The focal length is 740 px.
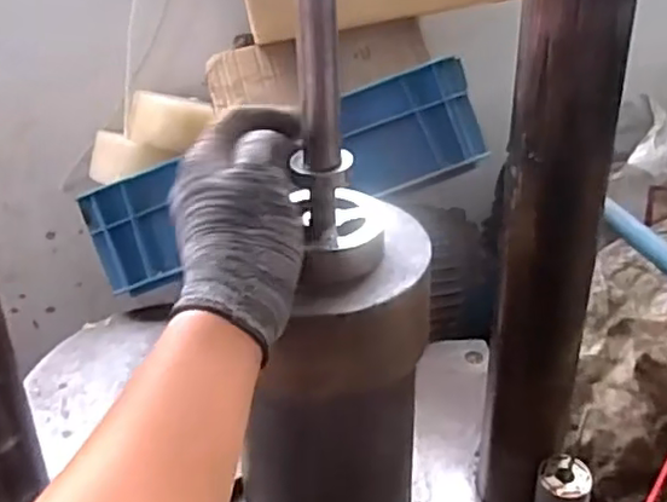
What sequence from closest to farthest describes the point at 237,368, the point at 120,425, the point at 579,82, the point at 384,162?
the point at 120,425 → the point at 237,368 → the point at 579,82 → the point at 384,162

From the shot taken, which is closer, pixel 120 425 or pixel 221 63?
pixel 120 425

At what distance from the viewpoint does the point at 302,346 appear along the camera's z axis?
1.470 feet

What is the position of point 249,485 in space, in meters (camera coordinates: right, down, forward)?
(-0.062, 0.171, 0.574)

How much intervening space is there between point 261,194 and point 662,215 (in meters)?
0.724

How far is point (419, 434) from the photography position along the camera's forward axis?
2.287 ft

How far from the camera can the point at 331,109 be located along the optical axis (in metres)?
0.438

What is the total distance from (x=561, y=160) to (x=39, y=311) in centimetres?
96.8

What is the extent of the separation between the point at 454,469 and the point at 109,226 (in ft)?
1.408

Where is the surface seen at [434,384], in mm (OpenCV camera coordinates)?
(99, 126, 738)

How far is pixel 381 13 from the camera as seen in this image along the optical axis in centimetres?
80.1

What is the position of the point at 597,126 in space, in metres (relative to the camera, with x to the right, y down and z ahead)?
(0.161, -0.077, 0.443)

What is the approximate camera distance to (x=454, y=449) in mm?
680

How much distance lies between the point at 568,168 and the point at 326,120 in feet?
0.508

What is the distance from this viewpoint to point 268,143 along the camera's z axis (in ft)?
1.323

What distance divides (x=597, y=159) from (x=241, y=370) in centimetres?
25.5

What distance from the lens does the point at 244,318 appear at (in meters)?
0.374

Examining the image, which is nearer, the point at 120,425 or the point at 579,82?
the point at 120,425

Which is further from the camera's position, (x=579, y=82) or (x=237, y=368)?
(x=579, y=82)

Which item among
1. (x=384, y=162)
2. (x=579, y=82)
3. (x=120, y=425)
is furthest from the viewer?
(x=384, y=162)

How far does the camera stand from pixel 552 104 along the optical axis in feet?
1.440

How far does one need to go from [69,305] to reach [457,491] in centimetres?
75.4

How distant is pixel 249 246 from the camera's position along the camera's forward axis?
0.385m
